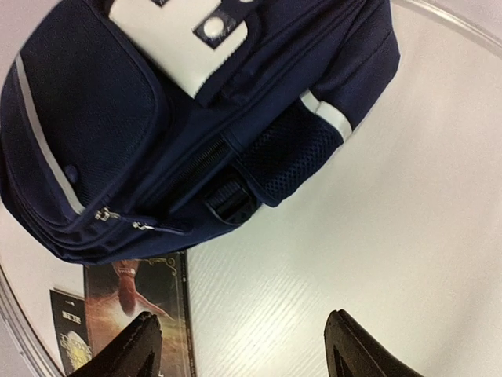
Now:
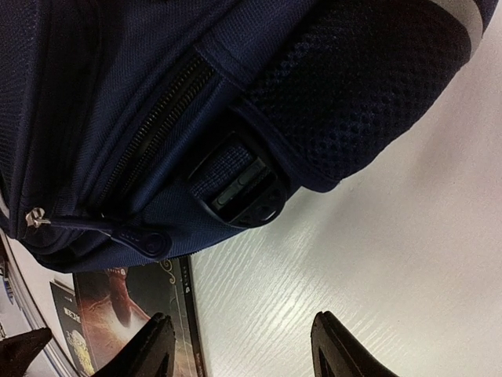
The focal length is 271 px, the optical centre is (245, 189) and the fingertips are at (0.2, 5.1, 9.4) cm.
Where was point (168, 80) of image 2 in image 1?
[206, 146]
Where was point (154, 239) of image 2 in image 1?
[185, 224]
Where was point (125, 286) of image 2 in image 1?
[133, 282]
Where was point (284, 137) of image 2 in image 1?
[254, 179]
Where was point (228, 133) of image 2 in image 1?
[229, 175]
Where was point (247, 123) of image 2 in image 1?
[236, 171]
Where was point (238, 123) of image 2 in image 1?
[233, 171]
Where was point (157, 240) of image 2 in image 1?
[186, 225]
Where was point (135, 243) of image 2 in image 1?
[172, 227]
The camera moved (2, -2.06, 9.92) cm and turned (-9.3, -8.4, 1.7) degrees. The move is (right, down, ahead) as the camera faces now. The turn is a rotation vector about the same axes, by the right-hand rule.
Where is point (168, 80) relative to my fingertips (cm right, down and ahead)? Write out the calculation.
Same point in image 1: (206, 146)
Lens distortion: too large to triangulate
Estimated depth ≈ 8.1 cm
Right of the camera ≈ -2.5 cm
Down from the camera ≈ -3.5 cm
From the fingertips = (right, down, depth) - fingertips = (-2.5, -3.5, 8.1) - (0.2, 5.1, 9.4) = (-2.7, -8.6, -1.3) cm
Would the fingertips close on that exact spot? no
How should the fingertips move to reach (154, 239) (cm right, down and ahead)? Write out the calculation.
Same point in image 1: (185, 224)
Lens distortion: small
Without the rotation = (185, 224) rotated by (9.3, 8.4, -1.7) degrees = (226, 181)
Disparity in x = 226 - 154 = 72 px
Pixels from centre = 226 - 245 = -19 px
Depth = (focal length · move right - pixels from centre · move ahead) / disparity = (271 · 2 - (-19) · 9.92) / 72 = (542 - (-188.48)) / 72 = 730.48 / 72 = 10.1 cm
Right of the camera ≈ -3.6 cm
Down from the camera ≈ 2.0 cm
From the fingertips = (right, down, depth) - fingertips = (-3.6, 2.0, 10.1) - (0.2, 5.1, 9.4) = (-3.8, -3.1, 0.7) cm
Would the fingertips close on that exact spot? no
